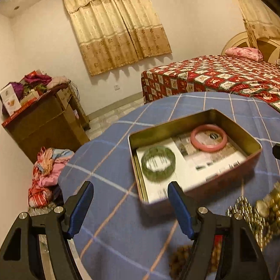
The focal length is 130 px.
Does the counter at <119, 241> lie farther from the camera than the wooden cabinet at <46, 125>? No.
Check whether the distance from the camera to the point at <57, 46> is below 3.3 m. Yes.
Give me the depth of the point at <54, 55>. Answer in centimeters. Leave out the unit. 143.1
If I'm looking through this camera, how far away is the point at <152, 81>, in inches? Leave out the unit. 46.9
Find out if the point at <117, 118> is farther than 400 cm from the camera No.
